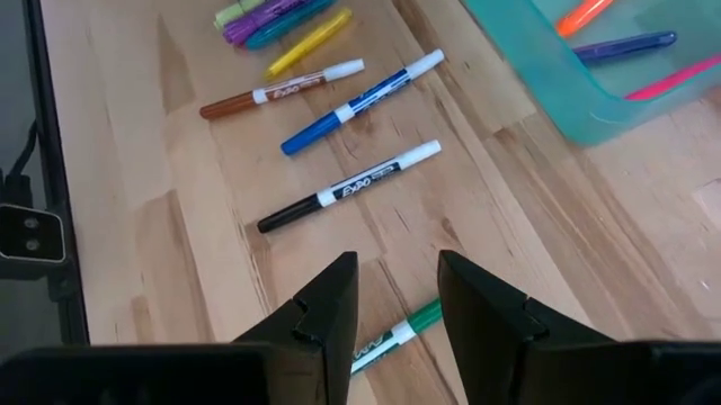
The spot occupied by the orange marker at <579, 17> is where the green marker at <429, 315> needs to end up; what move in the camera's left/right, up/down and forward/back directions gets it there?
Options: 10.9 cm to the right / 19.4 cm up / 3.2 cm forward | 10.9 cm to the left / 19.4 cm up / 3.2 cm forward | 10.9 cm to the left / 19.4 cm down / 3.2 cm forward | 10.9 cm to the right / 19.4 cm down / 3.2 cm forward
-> 10.9 cm to the right / 19.4 cm up / 3.2 cm forward
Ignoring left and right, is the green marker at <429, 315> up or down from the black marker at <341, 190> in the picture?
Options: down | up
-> down
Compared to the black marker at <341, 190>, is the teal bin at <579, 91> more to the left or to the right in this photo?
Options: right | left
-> right
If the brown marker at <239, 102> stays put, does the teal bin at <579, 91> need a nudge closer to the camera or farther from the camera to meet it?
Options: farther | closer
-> farther
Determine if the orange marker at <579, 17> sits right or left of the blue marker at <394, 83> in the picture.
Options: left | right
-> right
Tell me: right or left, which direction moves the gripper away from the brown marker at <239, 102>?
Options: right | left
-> right
